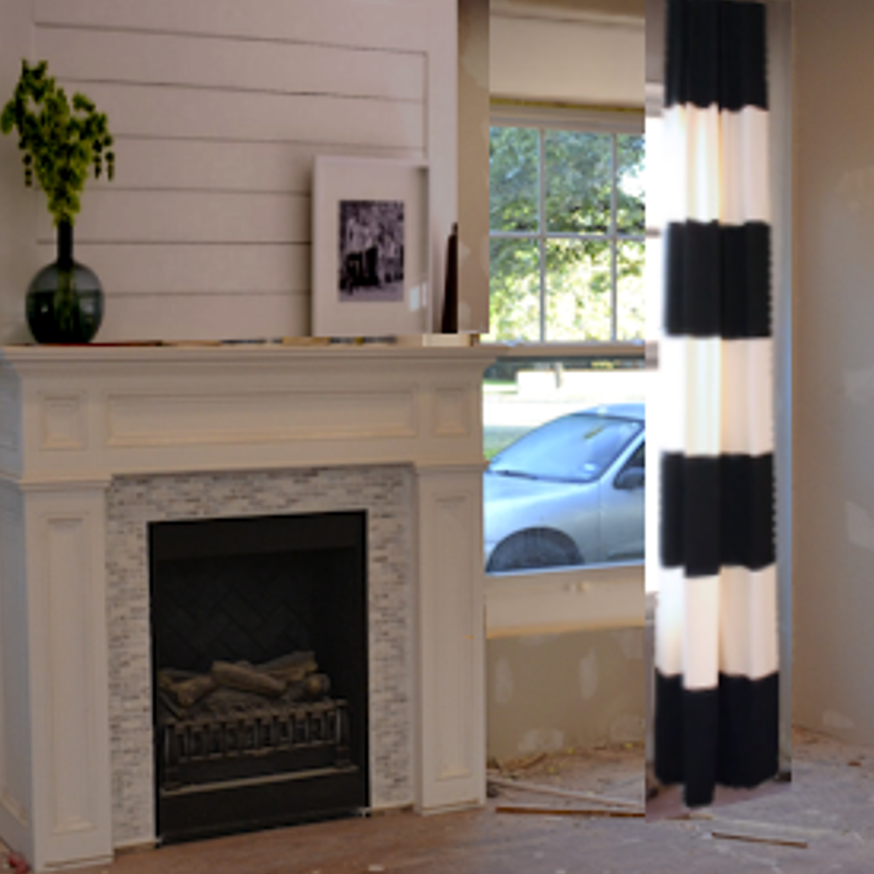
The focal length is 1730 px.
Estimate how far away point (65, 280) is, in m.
4.53
